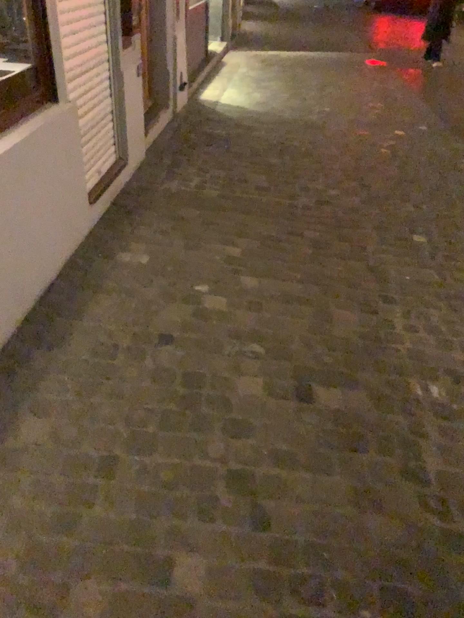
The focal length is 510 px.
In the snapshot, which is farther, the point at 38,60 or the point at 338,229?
the point at 338,229

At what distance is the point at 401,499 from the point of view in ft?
4.99

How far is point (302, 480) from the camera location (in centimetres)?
154

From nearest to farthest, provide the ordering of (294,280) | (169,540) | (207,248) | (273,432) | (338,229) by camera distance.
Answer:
(169,540) < (273,432) < (294,280) < (207,248) < (338,229)

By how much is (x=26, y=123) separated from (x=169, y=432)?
1.32m

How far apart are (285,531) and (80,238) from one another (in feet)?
5.89

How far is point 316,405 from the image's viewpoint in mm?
1818

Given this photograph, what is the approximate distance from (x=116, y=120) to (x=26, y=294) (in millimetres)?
1523

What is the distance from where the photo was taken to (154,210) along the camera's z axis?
3.07 m

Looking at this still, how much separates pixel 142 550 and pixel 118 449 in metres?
0.34

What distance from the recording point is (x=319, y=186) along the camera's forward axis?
369 cm

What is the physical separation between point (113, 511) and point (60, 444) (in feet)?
0.98

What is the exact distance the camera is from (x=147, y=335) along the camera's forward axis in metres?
2.05

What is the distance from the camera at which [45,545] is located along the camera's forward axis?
1.29 m

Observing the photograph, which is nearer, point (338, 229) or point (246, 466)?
point (246, 466)

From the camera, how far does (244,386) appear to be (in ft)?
6.11

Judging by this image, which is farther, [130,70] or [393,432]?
[130,70]

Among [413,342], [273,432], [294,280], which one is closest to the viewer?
[273,432]

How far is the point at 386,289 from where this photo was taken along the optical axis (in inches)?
100

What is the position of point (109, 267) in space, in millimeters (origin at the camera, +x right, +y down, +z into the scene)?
(-592, -167, 2461)

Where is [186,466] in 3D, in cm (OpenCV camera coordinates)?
(-14, 49, 154)

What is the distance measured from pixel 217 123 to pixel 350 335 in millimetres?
3280

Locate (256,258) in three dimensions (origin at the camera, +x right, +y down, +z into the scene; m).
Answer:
(0.13, -0.23, 2.70)
